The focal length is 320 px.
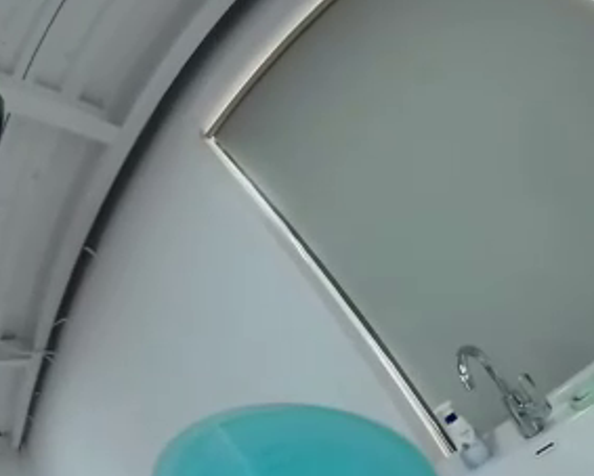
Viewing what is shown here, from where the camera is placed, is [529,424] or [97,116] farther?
[97,116]

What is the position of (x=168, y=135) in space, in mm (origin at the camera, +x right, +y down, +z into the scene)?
(-611, -528, 1552)

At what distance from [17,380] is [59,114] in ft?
8.002

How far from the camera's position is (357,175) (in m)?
1.135

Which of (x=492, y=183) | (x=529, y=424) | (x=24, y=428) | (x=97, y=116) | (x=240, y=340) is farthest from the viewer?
(x=24, y=428)

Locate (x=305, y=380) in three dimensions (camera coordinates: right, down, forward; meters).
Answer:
(0.029, 0.432, 0.900)

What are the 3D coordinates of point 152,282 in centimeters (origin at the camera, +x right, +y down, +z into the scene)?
(-67.1, 17.6, 139.3)

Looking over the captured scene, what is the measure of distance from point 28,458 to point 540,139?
4.745m

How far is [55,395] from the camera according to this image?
73.21 inches

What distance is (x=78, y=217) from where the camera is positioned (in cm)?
157.4

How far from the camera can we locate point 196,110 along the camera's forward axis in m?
1.494

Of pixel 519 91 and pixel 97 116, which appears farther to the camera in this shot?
pixel 97 116

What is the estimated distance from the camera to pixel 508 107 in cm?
92.6

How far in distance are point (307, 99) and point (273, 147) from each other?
0.779 feet

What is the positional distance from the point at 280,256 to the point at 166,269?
0.599 metres

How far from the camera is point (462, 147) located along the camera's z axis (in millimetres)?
971

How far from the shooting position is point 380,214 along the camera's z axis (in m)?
1.056

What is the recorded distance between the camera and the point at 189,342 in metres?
1.191

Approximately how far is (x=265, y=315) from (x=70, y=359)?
169.3 cm

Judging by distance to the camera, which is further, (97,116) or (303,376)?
(97,116)

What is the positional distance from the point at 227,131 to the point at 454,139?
3.287ft

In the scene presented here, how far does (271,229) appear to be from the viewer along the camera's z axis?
3.644 feet

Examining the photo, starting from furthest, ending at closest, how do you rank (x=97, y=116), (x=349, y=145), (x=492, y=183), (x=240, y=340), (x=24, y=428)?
(x=24, y=428), (x=97, y=116), (x=349, y=145), (x=240, y=340), (x=492, y=183)
